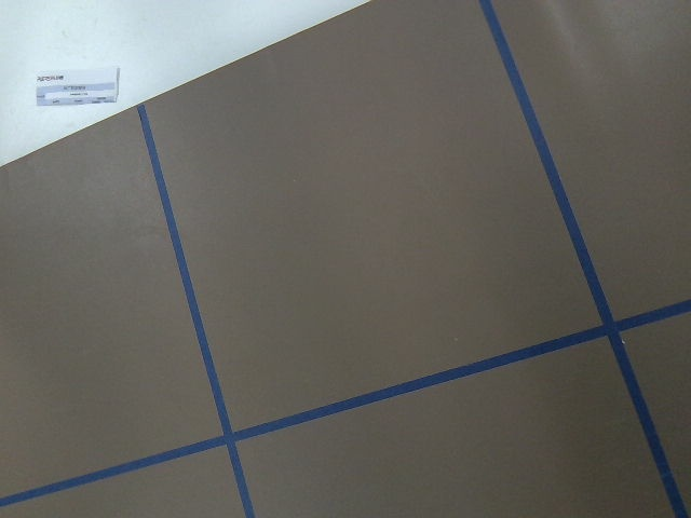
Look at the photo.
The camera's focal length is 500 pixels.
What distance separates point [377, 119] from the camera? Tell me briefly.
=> In this image, the depth of point [377, 119] is roughly 0.534 m.
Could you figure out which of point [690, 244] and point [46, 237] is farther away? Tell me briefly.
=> As for point [690, 244] and point [46, 237], the farther away is point [46, 237].
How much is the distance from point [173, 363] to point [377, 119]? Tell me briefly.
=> A string stretched from point [173, 363] to point [377, 119] would measure 0.354 m.
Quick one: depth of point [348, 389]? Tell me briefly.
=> The distance between the lens and point [348, 389] is 0.523 m.
